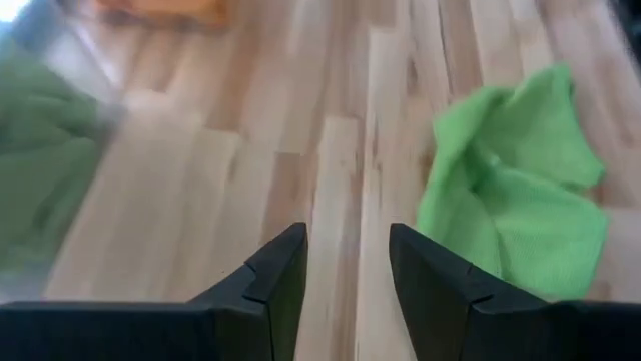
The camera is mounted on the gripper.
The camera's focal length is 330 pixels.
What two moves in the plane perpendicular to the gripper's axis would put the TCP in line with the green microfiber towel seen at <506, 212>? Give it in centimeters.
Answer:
Go 15 centimeters to the right and 7 centimeters down.
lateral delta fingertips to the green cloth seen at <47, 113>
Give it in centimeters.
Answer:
23 centimeters to the left, more or less.
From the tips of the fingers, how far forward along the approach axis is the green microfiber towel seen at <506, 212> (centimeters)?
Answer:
About 16 centimeters.
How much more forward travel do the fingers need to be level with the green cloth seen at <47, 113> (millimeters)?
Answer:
Approx. 163 millimeters.
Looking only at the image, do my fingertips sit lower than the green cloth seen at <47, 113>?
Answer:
Yes.
